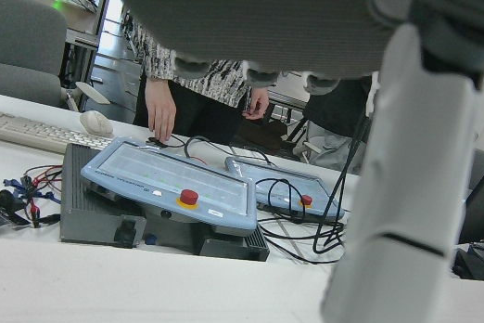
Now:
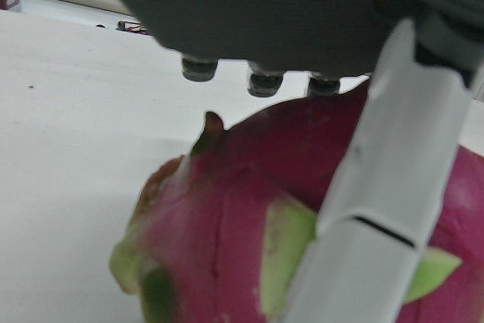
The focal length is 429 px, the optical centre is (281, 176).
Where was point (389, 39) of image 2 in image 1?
on the gripper
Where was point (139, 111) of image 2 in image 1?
out of view
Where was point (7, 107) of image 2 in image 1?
out of view
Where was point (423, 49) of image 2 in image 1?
on the gripper
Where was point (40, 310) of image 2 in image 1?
out of view
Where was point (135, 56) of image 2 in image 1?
[49, 285]
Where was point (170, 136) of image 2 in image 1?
out of view
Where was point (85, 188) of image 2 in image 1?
out of view
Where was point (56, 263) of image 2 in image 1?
out of view
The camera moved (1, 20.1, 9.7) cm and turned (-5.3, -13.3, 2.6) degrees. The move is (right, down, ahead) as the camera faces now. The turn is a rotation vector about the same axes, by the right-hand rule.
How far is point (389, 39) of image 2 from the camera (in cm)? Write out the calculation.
In image 1: it moves with the camera, so can't triangulate
Depth ≈ 8.1 cm
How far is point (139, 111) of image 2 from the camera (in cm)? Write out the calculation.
In image 1: out of view, so can't triangulate
Depth ≈ 32.2 cm
